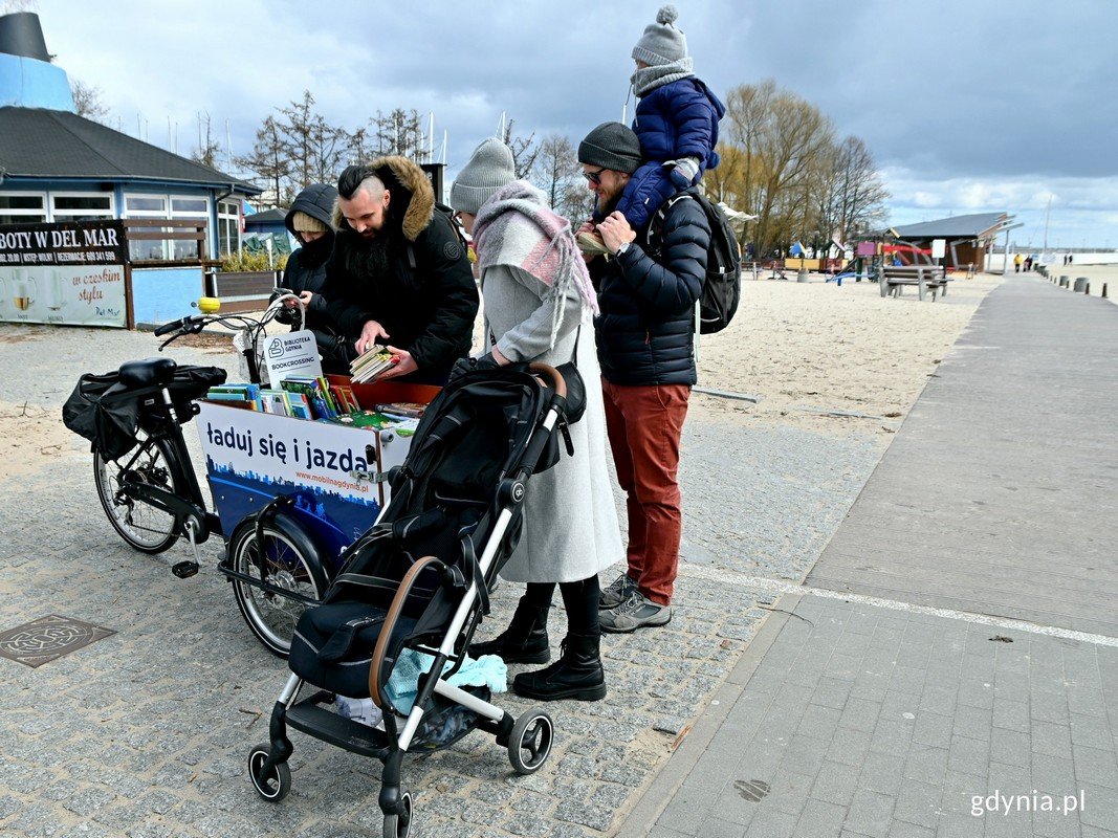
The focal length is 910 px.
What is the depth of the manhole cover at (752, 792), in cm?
290.9
